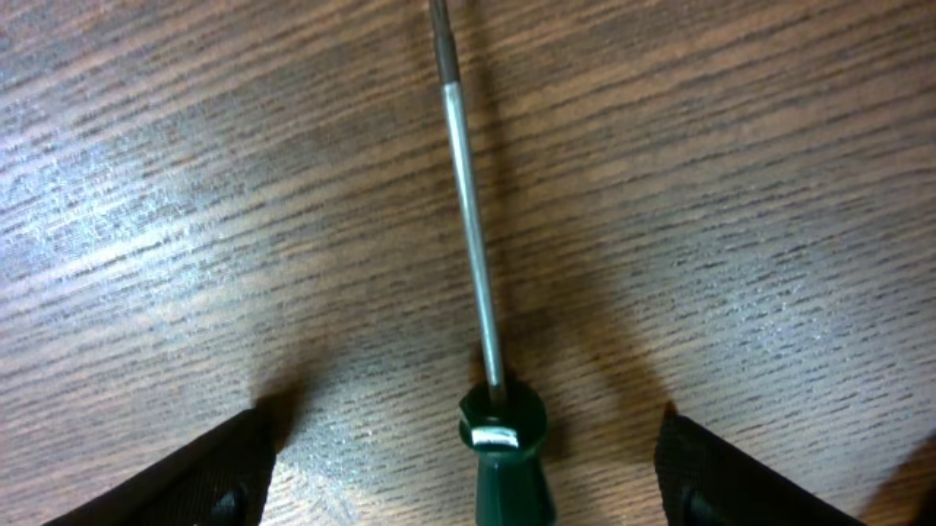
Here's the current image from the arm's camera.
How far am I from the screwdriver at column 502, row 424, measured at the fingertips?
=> ~14 mm.
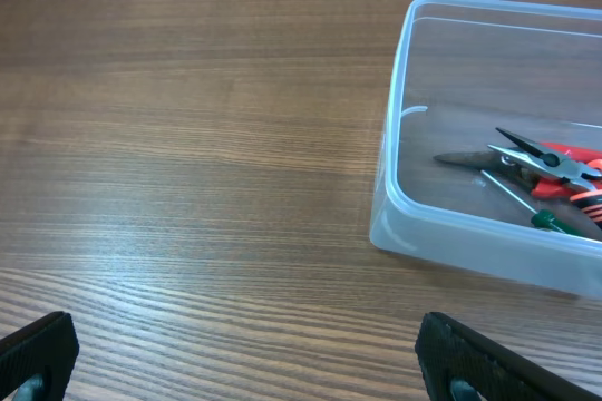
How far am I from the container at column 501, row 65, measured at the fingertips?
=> ~343 mm.
